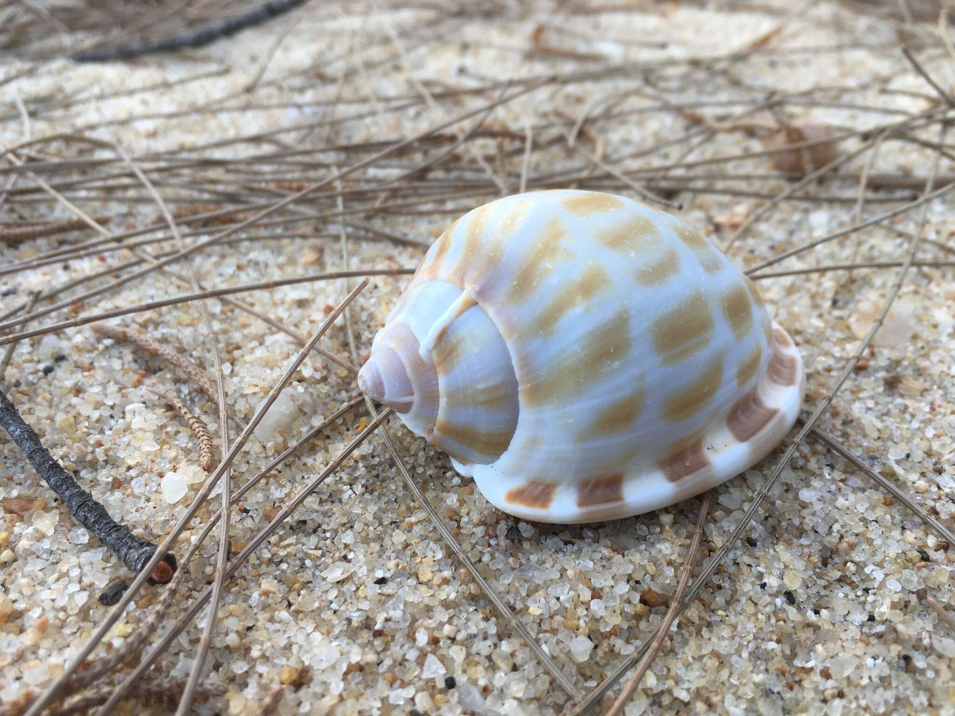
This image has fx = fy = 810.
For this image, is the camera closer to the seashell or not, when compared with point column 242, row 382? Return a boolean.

True

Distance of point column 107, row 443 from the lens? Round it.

0.12 metres

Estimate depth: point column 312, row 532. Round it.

0.12 metres

